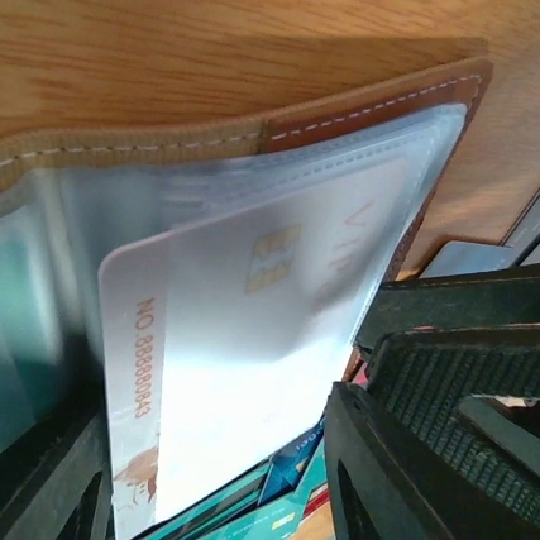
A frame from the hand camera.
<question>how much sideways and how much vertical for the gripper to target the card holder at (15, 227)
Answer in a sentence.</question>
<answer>Depth aside, aligning with the card holder at (15, 227) needs a move of 2.7 cm to the left and 4.5 cm up.</answer>
